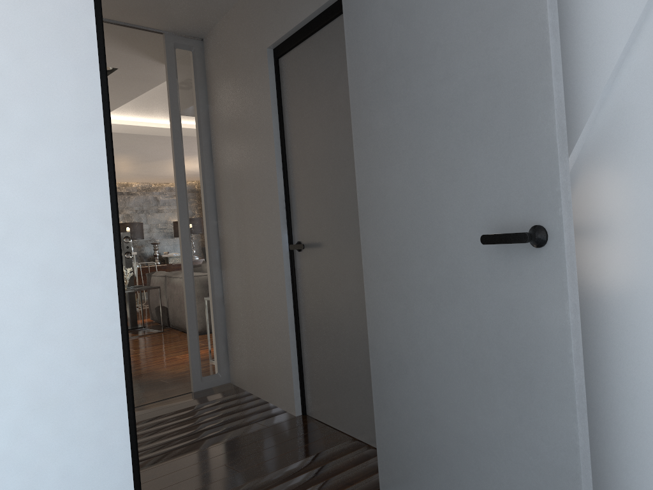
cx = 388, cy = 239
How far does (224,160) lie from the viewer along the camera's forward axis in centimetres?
387

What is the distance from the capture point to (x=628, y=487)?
150cm

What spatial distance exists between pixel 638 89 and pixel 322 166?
1.73 m

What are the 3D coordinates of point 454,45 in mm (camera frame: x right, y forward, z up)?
(198, 1673, 578)

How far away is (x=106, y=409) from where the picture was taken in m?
1.44

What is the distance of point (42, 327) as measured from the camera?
4.41ft

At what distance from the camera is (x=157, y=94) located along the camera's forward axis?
6.08 metres

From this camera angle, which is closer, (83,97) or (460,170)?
(83,97)

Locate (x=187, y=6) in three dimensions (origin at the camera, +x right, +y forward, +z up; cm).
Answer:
(-124, 348, 145)

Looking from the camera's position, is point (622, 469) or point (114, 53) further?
point (114, 53)

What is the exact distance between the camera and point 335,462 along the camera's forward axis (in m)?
2.50

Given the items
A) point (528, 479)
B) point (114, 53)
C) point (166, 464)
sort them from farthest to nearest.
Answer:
1. point (114, 53)
2. point (166, 464)
3. point (528, 479)

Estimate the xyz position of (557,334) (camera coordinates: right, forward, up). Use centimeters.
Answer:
(43, 144, -24)

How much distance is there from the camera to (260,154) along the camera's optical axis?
3.35 m

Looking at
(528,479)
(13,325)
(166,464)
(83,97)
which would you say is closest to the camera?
(13,325)

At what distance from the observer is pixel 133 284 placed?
291 inches

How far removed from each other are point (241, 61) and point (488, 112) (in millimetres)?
2374

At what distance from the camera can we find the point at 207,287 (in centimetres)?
402

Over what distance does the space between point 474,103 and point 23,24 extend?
1.16 metres

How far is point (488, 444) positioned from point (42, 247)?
1.32 meters

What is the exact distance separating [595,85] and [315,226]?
1.79m

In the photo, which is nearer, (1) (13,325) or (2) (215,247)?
(1) (13,325)

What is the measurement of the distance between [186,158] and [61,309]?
2751mm
